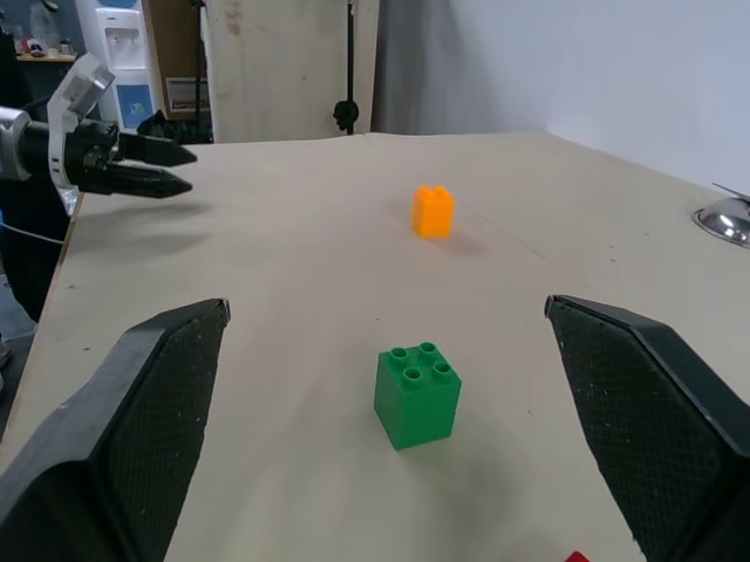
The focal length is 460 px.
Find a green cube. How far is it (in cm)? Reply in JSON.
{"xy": [417, 392], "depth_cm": 21.1}
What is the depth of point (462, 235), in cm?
45.3
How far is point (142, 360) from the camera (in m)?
0.07
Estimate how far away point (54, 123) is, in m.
0.37
